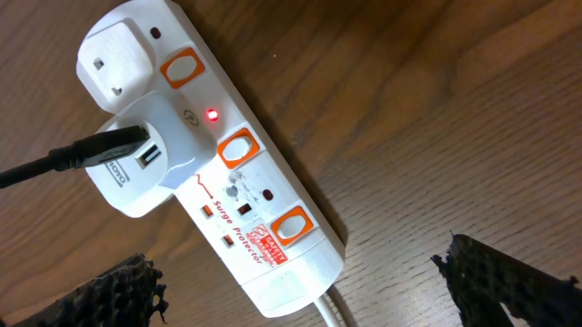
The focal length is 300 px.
Q: Who is nearer to the camera, the point at (25, 98) or the point at (236, 75)?
A: The point at (236, 75).
Q: So how far away from us is the point at (273, 123) in this picture?
A: 18.0cm.
Q: Checking: how far is the point at (294, 282) from my camera right now?
A: 17.1cm.
